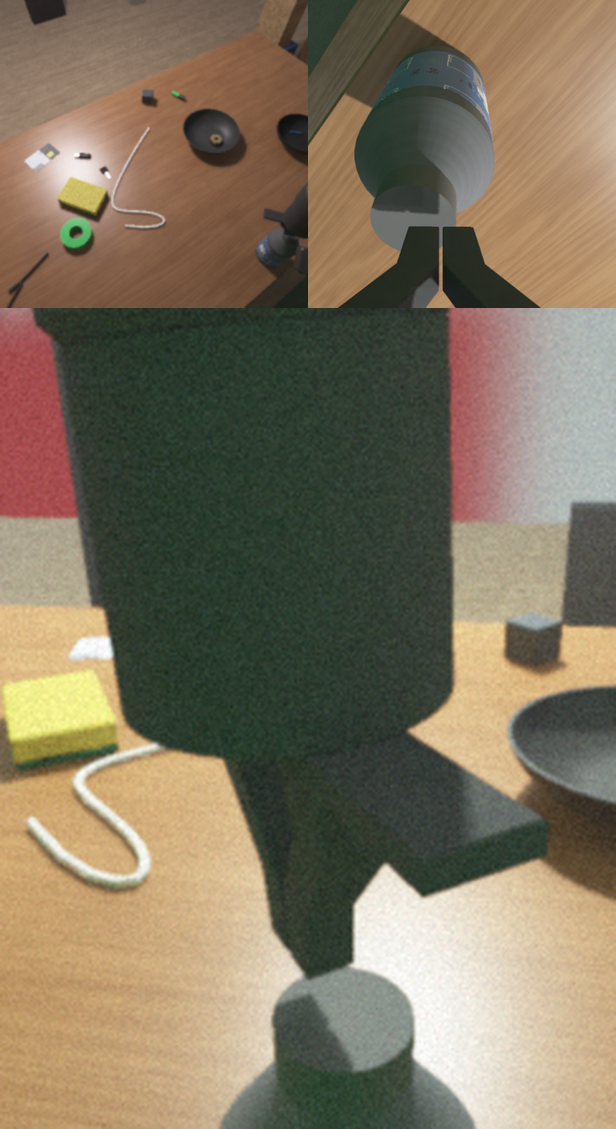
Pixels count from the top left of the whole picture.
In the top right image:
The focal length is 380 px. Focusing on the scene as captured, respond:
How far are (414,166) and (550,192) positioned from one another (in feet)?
0.566

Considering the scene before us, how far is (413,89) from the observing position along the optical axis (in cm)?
15.8

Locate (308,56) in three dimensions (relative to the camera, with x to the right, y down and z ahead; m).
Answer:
(-0.345, -0.219, 0.816)

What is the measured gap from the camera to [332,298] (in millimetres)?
341

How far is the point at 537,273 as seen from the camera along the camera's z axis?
0.321 m

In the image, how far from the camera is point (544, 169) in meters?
0.273

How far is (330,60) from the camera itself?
39.11 inches

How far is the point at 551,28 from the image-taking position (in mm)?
227

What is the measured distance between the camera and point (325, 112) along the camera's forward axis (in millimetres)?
1066

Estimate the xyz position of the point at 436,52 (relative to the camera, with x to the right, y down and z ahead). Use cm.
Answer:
(-1.4, -5.8, 21.4)

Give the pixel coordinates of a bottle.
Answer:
(426, 144)

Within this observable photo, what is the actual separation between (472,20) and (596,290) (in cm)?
24.4

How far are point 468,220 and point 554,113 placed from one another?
0.105m

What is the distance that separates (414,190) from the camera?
0.124 metres
